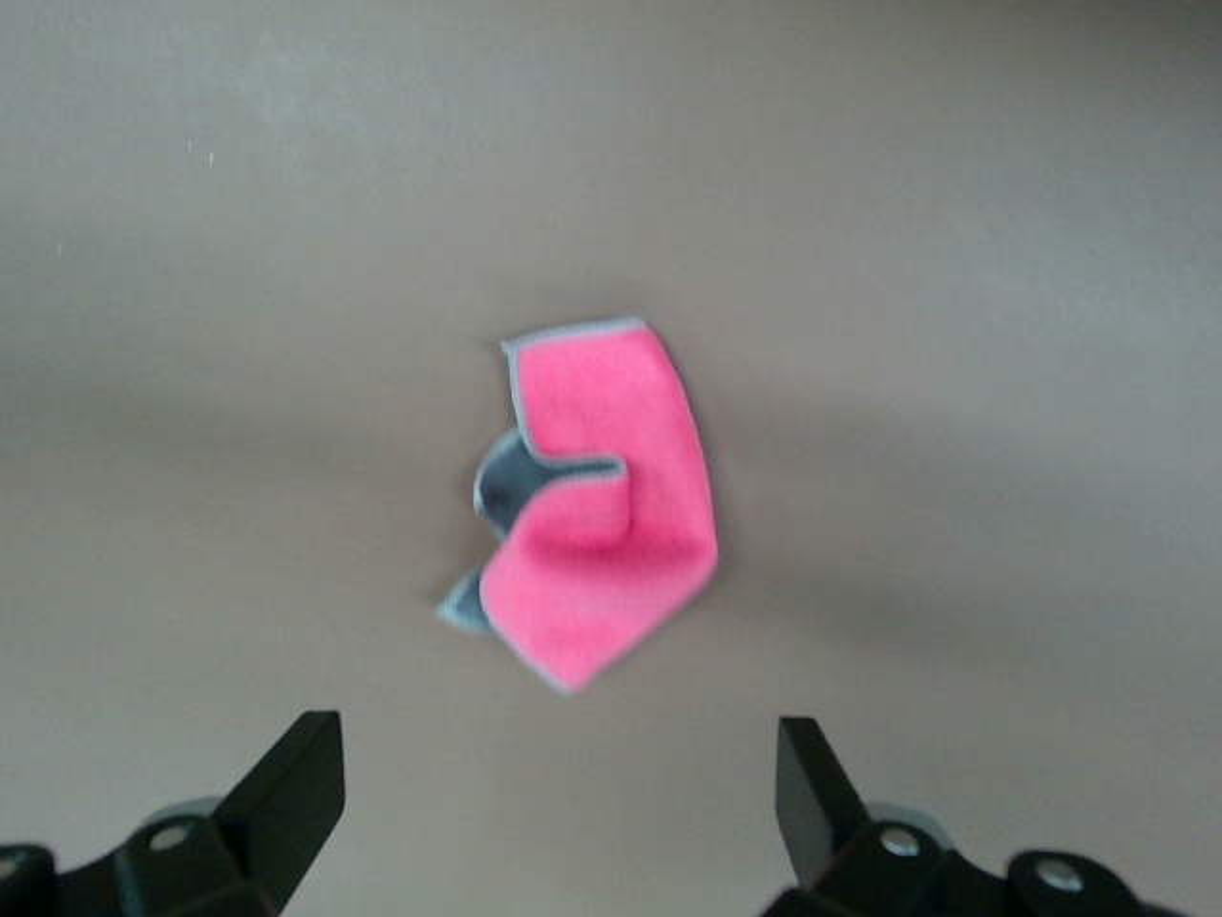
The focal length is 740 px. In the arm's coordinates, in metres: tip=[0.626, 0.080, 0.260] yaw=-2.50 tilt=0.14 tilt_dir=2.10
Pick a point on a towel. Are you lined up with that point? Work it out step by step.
Towel: at (592, 491)
Where the gripper would land: (598, 453)
Error right in the picture ≈ -0.003 m
Error up in the picture ≈ -0.019 m
Picture right, in the arm's axes = (cos(yaw), sin(yaw)) = (cos(-2.50), sin(-2.50)) = (-0.801, -0.598)
Picture up, in the arm's axes = (-sin(yaw), cos(yaw)) = (0.598, -0.801)
Move = error right · picture right + error up · picture up = -0.003 · (-0.801, -0.598) + (-0.019) · (0.598, -0.801) = (-0.009, 0.017) m
Goal = tip + move = (0.626, 0.080) + (-0.009, 0.017) = (0.617, 0.097) m
Distance to move = √((-0.009)² + 0.017²) = 0.019 m
Lined up (within 0.02 m)? 0.019 < 0.02, so yes
